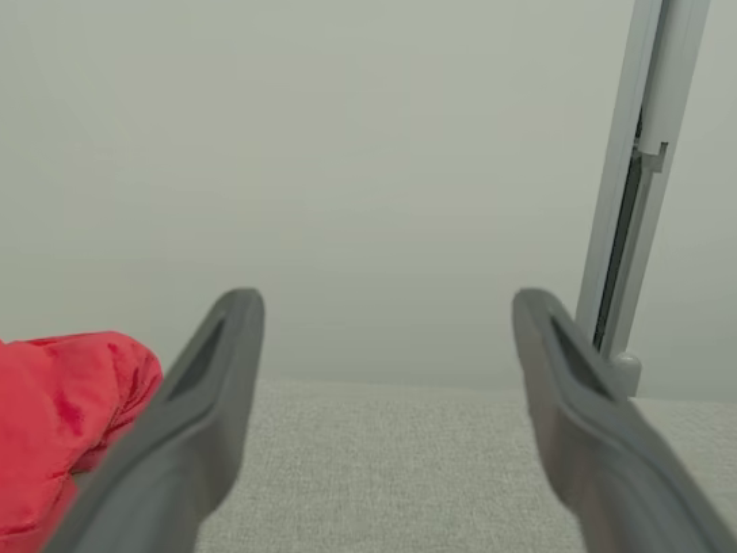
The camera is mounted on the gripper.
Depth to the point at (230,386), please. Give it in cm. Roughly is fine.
9 cm
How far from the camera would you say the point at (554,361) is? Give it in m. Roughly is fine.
0.09 m
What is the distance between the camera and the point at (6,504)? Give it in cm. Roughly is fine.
28 cm
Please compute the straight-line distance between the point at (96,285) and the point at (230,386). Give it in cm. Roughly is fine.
71 cm
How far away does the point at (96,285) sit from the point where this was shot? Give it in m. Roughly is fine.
0.74 m
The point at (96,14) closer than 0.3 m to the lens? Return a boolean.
false
